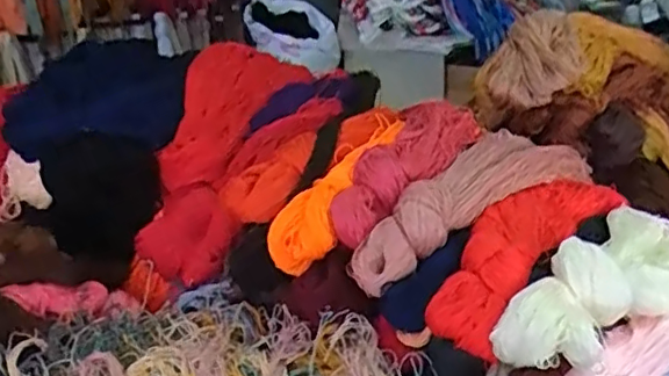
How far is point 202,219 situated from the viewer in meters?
0.807

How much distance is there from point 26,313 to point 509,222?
21.20 inches

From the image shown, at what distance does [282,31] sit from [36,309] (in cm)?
187.5

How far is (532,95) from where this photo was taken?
95.7 cm

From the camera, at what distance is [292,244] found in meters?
0.692

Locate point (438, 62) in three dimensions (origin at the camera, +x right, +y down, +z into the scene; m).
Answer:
(0.409, -0.495, 2.635)

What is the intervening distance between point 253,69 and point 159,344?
1.468 feet

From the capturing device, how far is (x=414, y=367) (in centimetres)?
63.7

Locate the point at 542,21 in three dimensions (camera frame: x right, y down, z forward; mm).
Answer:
(313, -250, 1007)

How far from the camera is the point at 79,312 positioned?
30.60 inches

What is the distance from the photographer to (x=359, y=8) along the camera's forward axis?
254.8cm

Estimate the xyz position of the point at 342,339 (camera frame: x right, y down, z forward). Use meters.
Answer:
(0.007, 0.150, 0.665)

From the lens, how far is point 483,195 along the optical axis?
696mm

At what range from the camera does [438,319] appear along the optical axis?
606 millimetres

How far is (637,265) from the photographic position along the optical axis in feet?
2.067

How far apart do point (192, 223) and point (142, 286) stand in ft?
0.374

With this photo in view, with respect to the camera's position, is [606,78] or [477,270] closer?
[477,270]

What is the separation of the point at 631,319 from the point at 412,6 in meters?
2.130

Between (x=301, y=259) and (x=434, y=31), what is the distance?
6.910 feet

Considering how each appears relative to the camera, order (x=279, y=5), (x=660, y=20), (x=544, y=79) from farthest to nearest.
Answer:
(x=279, y=5) → (x=660, y=20) → (x=544, y=79)

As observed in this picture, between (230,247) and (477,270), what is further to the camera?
(230,247)

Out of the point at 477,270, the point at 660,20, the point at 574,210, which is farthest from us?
the point at 660,20

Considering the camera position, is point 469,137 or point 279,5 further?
point 279,5
